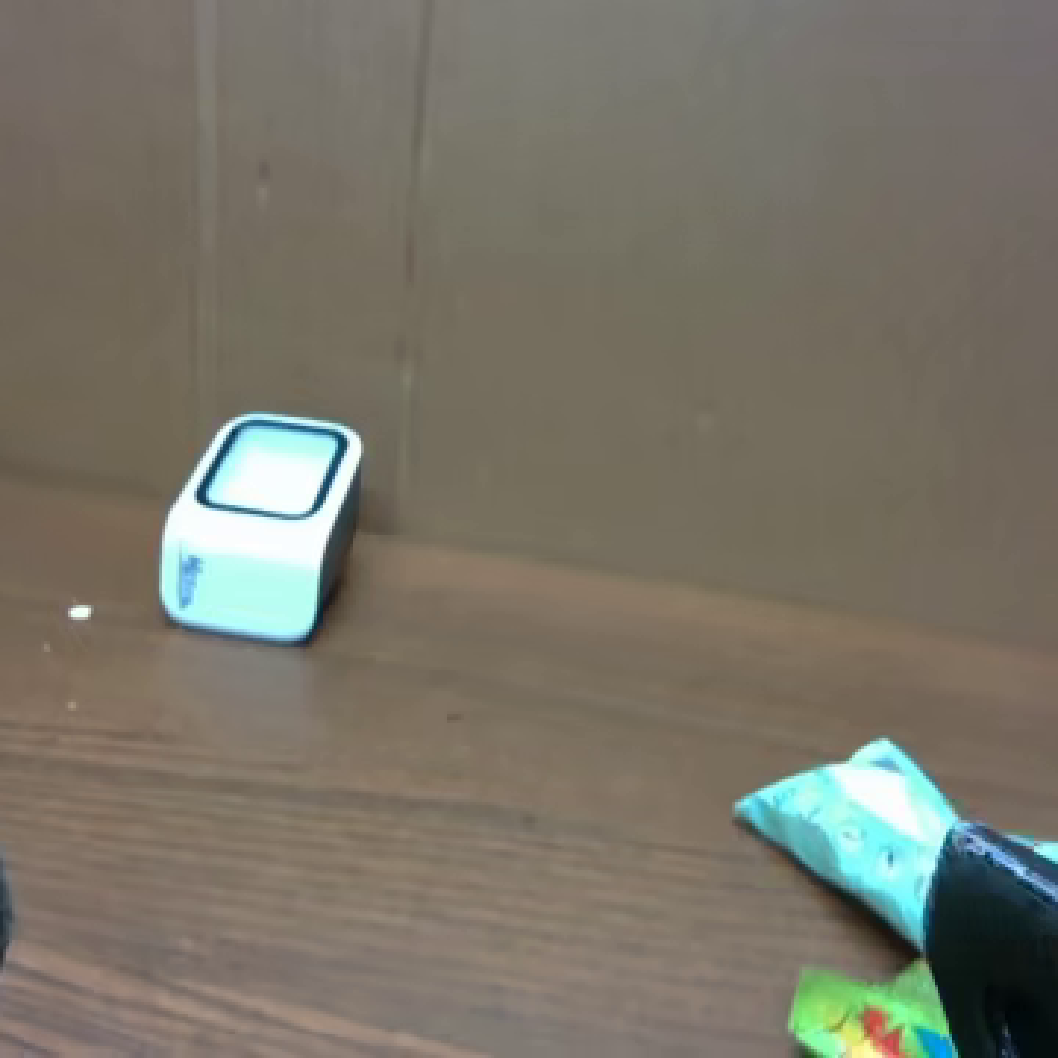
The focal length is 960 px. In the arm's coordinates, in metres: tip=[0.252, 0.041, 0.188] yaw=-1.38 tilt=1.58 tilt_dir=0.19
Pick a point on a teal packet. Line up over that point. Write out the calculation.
Teal packet: pixel (868, 830)
Spot straight below the gripper: below the image
Gap right in the image ≈ 0.169 m
Gap up in the image ≈ 0.213 m
Image right, in the arm's axes = (cos(yaw), sin(yaw)) = (cos(-1.38), sin(-1.38)) = (0.190, -0.982)
Image up, in the arm's axes = (-sin(yaw), cos(yaw)) = (0.982, 0.190)
Move = gap right * image right + gap up * image up = 0.169 * (0.190, -0.982) + 0.213 * (0.982, 0.190) = (0.241, -0.125) m
Goal = tip + move = (0.252, 0.041) + (0.241, -0.125) = (0.493, -0.084) m
Length of the move = sqrt(0.241^2 + (-0.125)^2) = 0.271 m
Lined up before moving (within 0.02 m)? 0.271 >= 0.02, so no
